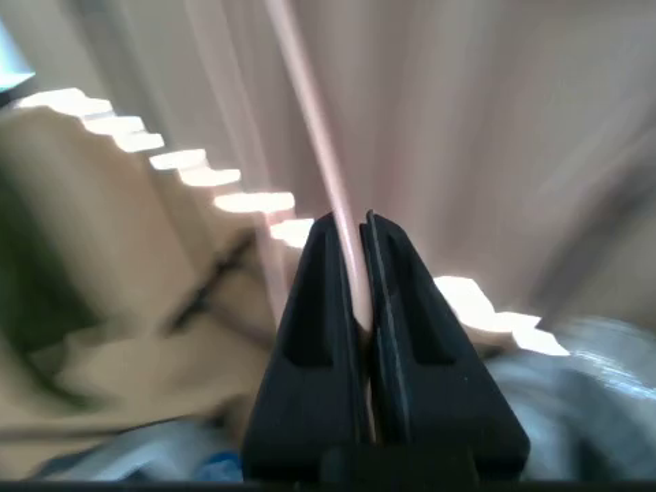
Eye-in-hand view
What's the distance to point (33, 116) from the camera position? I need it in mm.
It's 1576mm away.
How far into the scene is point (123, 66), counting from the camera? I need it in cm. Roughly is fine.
114cm from the camera.
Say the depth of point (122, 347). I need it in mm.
The depth is 1132mm.
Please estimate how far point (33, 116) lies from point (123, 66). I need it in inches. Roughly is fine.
The distance is about 27in.
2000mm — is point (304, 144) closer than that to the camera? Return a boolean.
true
